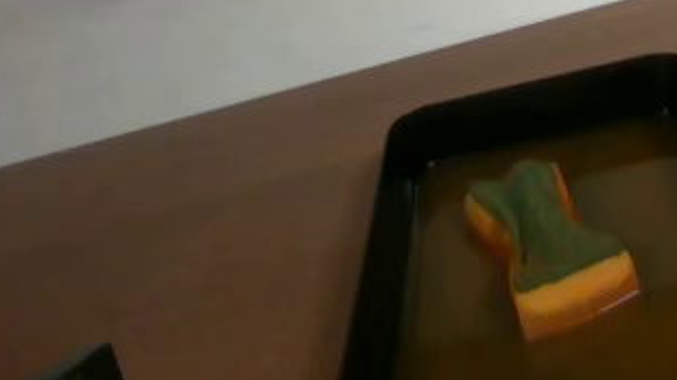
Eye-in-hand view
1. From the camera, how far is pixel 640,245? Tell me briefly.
Depth: 0.331 metres.
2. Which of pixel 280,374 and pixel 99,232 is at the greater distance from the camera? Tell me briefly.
Farther: pixel 99,232
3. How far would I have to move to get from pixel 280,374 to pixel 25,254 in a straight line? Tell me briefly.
Close to 0.287 metres.
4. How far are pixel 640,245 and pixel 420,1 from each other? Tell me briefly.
About 0.336 metres, straight-line.
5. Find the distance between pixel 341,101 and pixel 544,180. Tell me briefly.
approx 0.270 metres
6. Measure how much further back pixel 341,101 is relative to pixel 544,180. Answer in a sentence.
The gap is 0.240 metres.
